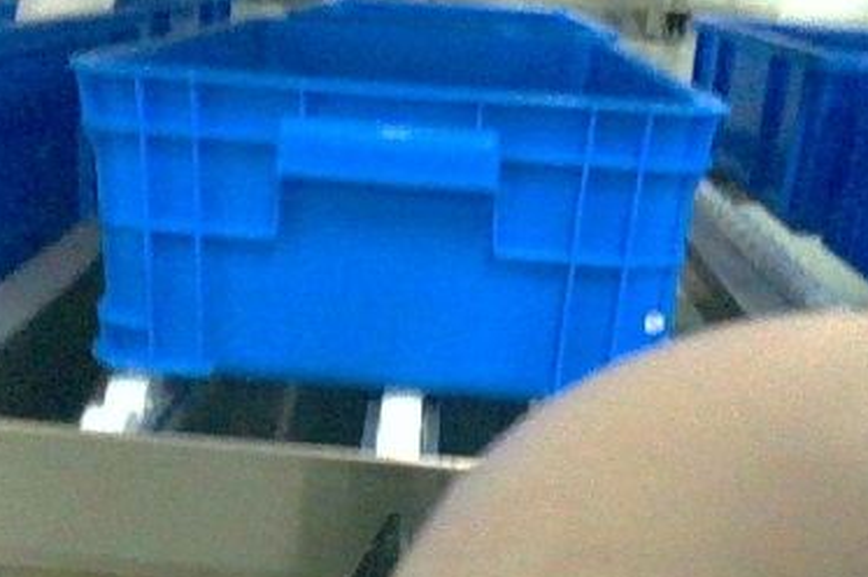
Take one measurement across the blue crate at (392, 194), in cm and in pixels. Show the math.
Physical span ≈ 29.7 cm
Endpoints: (98, 175), (690, 215)
Span in pixels = sqrt((690 - 98)^2 + (215 - 175)^2) = 593 px
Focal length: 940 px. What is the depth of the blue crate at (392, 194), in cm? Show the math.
Depth = focal length * physical span / span in pixels = 940 * 29.7 / 593 = 47.1 cm
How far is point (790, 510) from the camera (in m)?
0.07
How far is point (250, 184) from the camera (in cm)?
47.0
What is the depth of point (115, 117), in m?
0.46
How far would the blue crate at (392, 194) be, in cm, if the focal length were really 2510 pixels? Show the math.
Depth = focal length * physical span / span in pixels = 2510 * 29.7 / 593 = 125.7 cm
